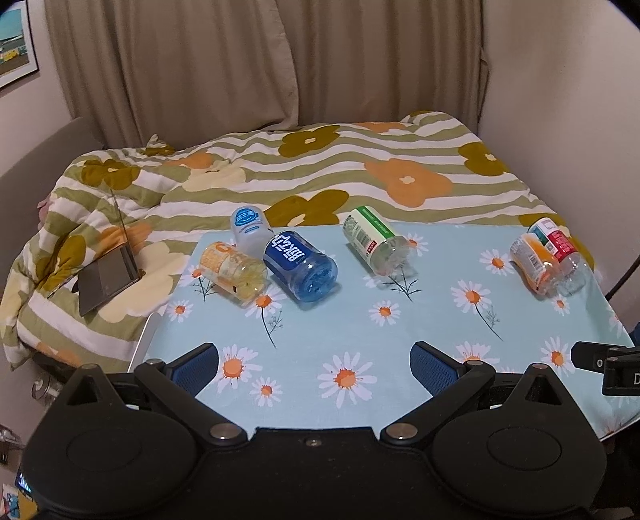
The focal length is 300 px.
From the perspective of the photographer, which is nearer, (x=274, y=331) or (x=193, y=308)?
(x=274, y=331)

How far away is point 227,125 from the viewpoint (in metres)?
1.334

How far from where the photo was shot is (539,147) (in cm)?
83.1

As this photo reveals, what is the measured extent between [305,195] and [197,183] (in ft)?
1.347

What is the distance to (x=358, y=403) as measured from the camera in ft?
0.968

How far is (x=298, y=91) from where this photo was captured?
1.129 m

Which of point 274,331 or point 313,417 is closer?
point 313,417

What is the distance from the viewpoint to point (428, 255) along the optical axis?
0.429m

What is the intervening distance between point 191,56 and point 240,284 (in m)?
1.373

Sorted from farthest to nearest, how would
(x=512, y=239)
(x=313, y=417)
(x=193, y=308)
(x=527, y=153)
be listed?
(x=527, y=153)
(x=512, y=239)
(x=193, y=308)
(x=313, y=417)

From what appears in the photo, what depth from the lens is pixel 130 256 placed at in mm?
775

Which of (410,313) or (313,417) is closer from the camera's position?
(313,417)

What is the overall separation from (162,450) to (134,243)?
3.214 ft

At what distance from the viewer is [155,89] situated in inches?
46.42

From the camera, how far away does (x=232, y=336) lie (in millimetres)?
365

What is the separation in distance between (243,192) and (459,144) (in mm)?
877

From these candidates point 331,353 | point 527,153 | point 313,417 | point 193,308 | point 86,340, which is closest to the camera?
point 313,417

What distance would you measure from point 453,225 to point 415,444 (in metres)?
0.489

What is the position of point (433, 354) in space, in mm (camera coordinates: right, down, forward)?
(52, 33, 121)

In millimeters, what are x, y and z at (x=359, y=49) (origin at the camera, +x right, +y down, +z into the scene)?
(218, -1089, 1105)

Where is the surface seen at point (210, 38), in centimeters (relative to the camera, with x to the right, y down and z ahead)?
(-48.1, -111.7, 99.0)

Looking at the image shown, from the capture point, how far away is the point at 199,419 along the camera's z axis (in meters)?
0.064

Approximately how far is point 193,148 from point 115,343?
104.0 centimetres
